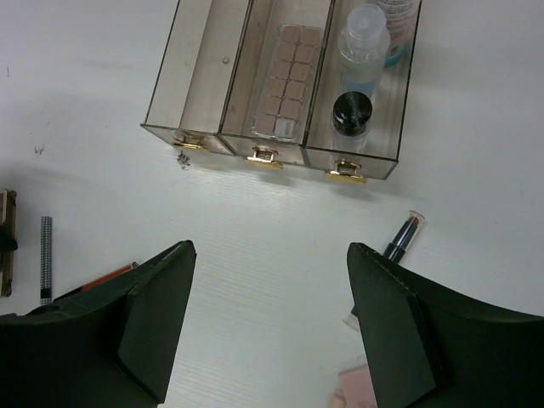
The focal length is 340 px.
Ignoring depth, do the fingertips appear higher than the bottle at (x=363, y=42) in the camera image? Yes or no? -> No.
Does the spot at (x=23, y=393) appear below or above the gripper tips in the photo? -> Below.
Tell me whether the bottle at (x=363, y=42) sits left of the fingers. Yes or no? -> No.
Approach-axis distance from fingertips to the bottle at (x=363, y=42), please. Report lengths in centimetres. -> 16.7 cm.
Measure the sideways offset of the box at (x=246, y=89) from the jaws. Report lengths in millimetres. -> Left by 25 mm.
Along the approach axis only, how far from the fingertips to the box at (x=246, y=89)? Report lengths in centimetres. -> 24.3 cm.
